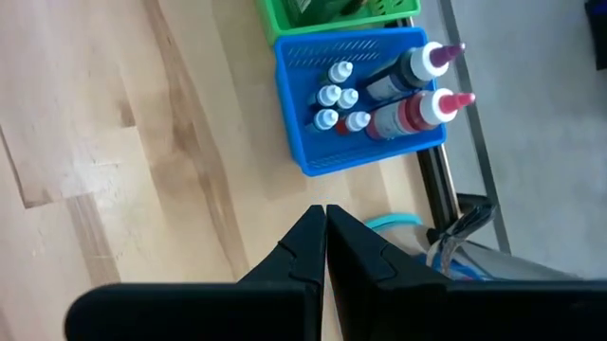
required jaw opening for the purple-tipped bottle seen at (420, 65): 3.3 cm
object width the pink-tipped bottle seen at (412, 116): 3.1 cm
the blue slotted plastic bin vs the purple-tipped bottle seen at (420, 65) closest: the purple-tipped bottle
